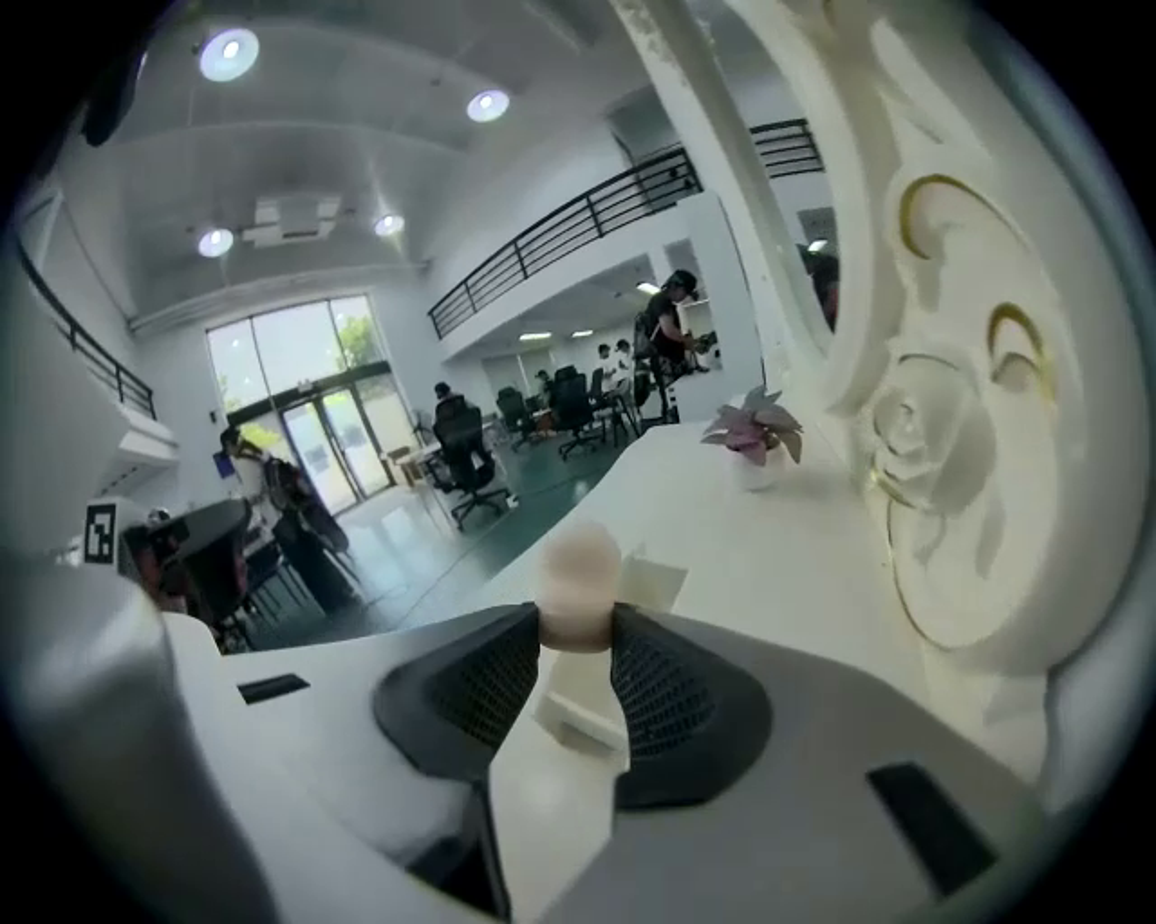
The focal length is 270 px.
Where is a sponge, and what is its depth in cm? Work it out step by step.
Pixel: (582, 582)
Edges: (536, 582), (619, 588)
Span in pixels = √((619 − 536)² + (588 − 582)²) = 83 px
Actual span ≈ 3.4 cm
Distance = focal length × actual span ÷ span in pixels = 270 × 3.4 ÷ 83 = 11.1 cm
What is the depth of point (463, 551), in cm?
203.0
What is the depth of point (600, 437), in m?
3.81
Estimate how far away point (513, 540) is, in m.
2.00
